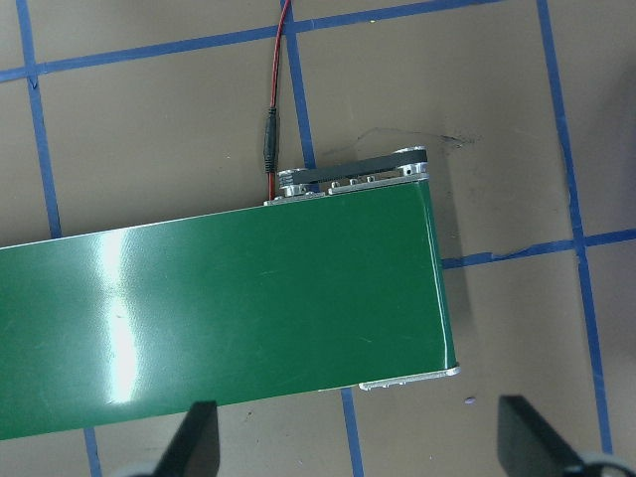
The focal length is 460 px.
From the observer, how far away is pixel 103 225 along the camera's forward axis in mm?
428

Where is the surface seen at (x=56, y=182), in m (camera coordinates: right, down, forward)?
(-0.250, -0.050, 0.427)

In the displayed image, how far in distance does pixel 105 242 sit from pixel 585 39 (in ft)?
1.524

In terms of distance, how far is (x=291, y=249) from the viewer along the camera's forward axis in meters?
0.364

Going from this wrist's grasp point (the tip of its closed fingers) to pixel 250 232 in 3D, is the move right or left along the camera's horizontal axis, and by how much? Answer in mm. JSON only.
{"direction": "left", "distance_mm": 69}

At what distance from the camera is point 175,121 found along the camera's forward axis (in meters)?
0.427

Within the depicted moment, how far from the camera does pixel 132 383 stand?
1.198ft

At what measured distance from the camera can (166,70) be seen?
1.397 feet

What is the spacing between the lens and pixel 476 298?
432 mm

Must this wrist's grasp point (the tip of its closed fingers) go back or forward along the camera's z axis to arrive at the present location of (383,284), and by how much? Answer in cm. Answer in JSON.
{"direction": "forward", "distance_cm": 20.5}

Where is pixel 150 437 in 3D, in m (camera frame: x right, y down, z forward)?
(-0.163, 0.190, 0.431)

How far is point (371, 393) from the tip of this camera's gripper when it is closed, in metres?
0.288

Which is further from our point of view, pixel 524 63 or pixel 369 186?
pixel 524 63

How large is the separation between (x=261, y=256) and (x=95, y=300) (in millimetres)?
137

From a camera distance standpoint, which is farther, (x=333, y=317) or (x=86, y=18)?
(x=86, y=18)

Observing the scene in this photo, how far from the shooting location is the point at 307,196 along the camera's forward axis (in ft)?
1.197

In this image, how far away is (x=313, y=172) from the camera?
15.30 inches

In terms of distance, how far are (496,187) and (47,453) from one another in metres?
0.491

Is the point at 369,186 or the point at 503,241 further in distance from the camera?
the point at 503,241

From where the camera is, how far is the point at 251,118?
42.7 centimetres

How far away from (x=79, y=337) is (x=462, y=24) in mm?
431

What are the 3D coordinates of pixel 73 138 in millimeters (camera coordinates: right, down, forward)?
(-234, -90, 426)

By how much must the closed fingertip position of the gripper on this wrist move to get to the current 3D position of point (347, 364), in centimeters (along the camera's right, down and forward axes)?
(0.8, 4.2, 20.4)

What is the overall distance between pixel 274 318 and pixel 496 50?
31.8 centimetres

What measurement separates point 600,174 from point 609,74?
0.095 metres
